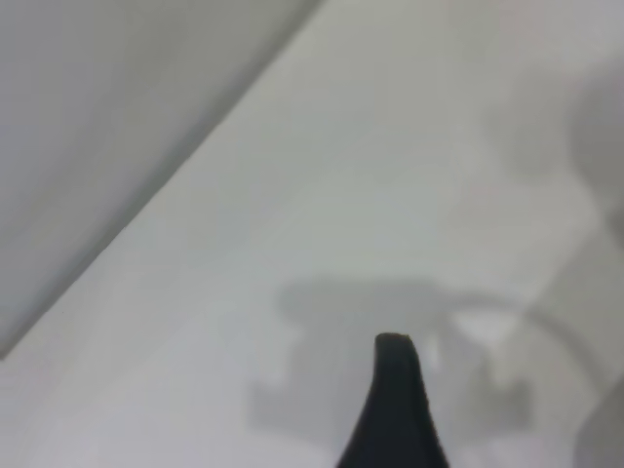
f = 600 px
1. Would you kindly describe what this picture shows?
It shows a plain, pale surface with soft grey shadows across it, a darker diagonal line at the upper left, and a dark, narrow-tipped object rising from the bottom edge.
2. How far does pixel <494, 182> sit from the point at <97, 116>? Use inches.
9.9 in
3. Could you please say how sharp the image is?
Rather blurry and soft.
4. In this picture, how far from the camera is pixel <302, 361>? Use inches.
15.0 in
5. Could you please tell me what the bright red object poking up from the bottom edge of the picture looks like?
The object poking up from the bottom edge is actually black, with a narrow, rounded tip.
